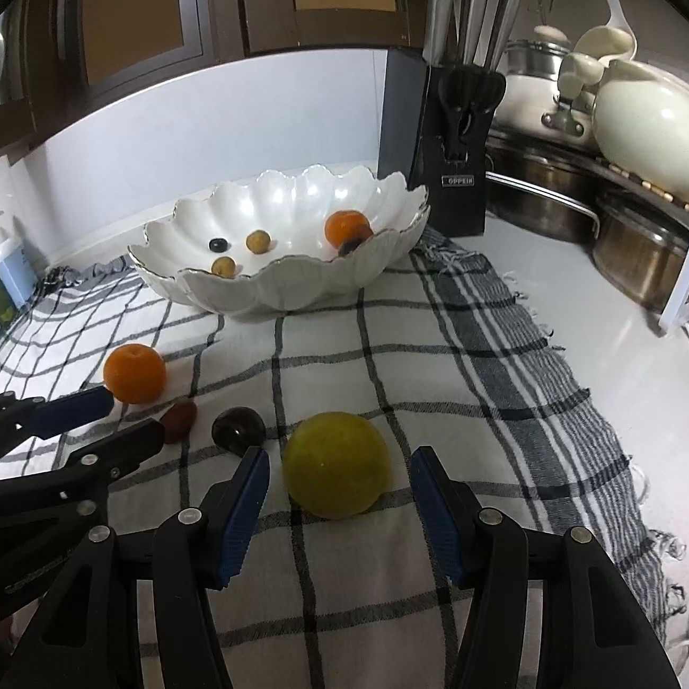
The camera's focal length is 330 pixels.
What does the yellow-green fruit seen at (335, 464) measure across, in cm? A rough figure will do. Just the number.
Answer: 5
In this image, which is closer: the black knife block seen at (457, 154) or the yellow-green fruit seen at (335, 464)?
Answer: yellow-green fruit
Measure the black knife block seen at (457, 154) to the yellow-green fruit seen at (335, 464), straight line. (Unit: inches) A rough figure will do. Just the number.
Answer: 13
